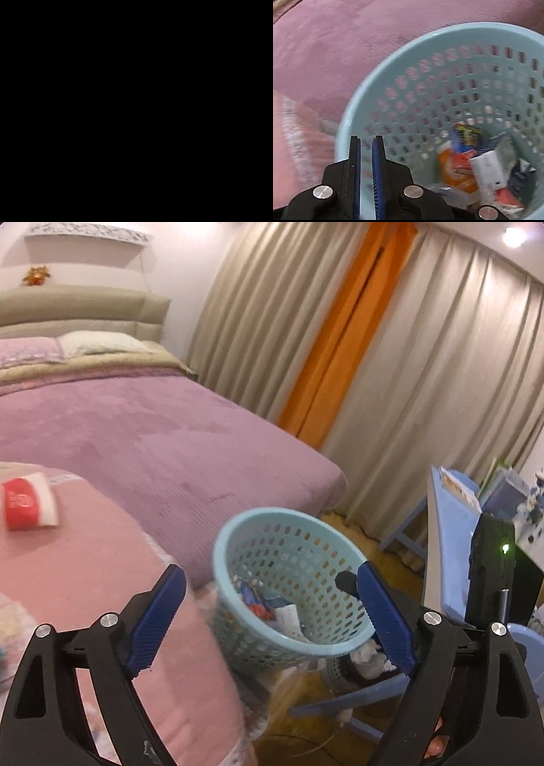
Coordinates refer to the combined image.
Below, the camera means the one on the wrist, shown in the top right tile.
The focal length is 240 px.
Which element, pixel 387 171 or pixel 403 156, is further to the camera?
pixel 403 156

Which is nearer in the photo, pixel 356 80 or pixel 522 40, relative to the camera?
pixel 522 40

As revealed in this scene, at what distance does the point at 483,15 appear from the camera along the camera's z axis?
0.569 m

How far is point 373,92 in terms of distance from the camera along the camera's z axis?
301mm

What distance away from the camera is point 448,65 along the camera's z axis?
33.5 centimetres

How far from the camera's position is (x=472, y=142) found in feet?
1.299

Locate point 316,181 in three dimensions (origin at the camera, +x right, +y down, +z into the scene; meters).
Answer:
(-0.096, 0.079, 0.239)

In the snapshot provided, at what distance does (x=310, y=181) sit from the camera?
0.771 ft

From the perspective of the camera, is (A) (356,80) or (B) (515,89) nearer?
(B) (515,89)

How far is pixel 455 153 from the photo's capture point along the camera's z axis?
1.279 ft

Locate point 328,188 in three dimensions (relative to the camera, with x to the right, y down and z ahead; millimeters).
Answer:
(-28, 29, 82)

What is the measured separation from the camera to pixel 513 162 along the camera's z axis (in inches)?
14.08

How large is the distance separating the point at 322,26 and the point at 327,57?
0.270 m

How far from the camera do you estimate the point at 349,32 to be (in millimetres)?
774

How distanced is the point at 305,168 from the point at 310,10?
3.749 feet

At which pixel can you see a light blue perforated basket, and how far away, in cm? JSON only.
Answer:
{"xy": [542, 82], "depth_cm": 26.2}

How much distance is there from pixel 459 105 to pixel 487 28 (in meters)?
0.143

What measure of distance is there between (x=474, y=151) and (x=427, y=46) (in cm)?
18.6
